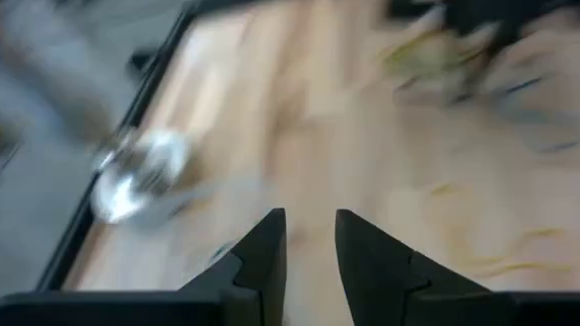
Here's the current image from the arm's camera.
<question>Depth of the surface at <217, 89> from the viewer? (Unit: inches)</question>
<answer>19.9 in</answer>
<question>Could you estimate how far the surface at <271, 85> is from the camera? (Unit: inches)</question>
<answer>18.5 in</answer>
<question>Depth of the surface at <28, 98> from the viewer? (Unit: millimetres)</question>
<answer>276 mm</answer>
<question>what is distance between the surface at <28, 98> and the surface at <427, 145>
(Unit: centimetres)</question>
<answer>37.2 cm</answer>
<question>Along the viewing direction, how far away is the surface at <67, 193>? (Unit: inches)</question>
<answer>71.6 in</answer>
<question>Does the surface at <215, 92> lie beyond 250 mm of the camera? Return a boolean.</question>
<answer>true</answer>
